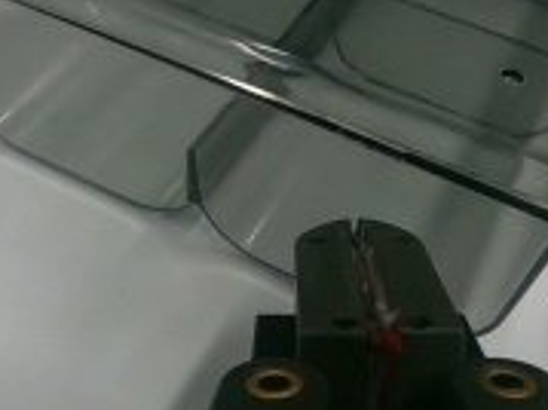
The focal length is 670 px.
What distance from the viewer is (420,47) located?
0.18m

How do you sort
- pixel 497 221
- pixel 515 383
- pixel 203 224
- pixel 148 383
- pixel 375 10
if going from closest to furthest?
pixel 515 383, pixel 497 221, pixel 148 383, pixel 203 224, pixel 375 10

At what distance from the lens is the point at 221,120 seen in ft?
0.36

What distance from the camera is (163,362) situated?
0.12m

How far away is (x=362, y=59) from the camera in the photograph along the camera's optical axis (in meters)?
0.17

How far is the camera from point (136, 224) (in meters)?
0.14

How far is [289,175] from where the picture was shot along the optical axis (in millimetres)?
111

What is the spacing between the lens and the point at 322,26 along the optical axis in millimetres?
160

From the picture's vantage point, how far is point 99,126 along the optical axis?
12.8 cm

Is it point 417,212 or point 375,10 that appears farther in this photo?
point 375,10

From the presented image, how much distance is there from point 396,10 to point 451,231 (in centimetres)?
10.0

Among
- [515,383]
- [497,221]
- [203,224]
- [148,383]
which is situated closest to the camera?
[515,383]

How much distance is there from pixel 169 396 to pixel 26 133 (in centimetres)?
6.5

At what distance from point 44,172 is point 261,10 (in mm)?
75

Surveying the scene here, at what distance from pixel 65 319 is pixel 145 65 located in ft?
0.17

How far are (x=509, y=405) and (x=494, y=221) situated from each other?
3.7 cm

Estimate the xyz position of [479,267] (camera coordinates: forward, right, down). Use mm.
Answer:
(106, 33, 10)

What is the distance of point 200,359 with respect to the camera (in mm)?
123

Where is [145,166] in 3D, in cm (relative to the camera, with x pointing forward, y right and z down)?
(13.1, -2.5, -0.7)

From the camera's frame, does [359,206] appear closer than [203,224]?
Yes

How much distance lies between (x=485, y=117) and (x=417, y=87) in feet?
0.06

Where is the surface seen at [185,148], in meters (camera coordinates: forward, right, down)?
(0.120, -0.016, -0.010)
